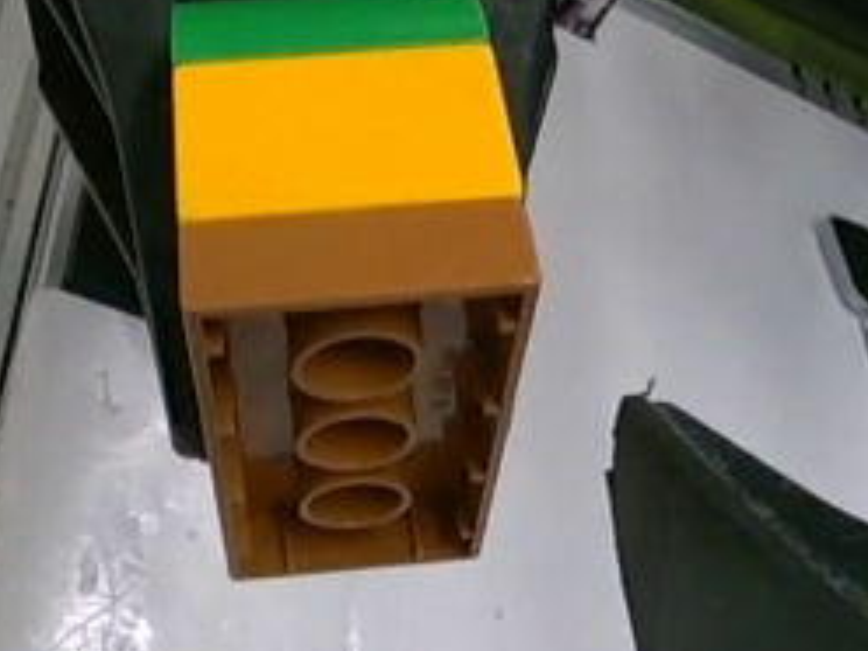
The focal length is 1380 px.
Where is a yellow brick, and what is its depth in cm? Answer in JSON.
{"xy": [355, 131], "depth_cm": 13.4}
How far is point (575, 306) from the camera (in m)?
0.723
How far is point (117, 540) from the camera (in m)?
0.504
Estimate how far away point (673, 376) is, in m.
0.728
